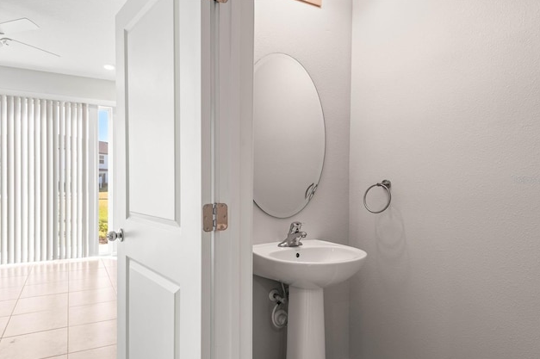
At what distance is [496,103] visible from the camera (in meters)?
1.52

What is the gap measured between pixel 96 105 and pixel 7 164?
4.63 ft

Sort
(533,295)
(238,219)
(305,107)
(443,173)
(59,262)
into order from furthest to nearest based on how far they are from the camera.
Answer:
1. (59,262)
2. (305,107)
3. (443,173)
4. (533,295)
5. (238,219)

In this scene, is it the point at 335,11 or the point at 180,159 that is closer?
the point at 180,159

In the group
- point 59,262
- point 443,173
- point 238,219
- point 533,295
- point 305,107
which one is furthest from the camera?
point 59,262

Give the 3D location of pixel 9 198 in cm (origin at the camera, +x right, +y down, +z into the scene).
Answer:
(-346, 25, 490)

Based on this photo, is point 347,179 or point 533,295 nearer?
point 533,295

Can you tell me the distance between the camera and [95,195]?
5493 millimetres

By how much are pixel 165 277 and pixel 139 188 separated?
0.43 metres

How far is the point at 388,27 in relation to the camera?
78.9 inches

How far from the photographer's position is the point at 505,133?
1.49 meters

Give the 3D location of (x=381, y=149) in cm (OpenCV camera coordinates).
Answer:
(62, -17, 204)

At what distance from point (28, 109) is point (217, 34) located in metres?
5.02

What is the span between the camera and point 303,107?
2.06m

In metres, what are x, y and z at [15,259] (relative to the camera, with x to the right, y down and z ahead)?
(-3.41, 1.07, 4.94)

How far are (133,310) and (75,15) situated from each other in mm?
2723

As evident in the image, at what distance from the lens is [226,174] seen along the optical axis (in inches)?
44.7

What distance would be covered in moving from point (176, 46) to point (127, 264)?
999 mm

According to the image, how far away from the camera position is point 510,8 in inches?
58.2

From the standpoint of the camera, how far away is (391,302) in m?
1.99

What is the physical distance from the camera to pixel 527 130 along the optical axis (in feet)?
4.68

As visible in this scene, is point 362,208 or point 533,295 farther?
point 362,208

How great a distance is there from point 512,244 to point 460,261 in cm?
25
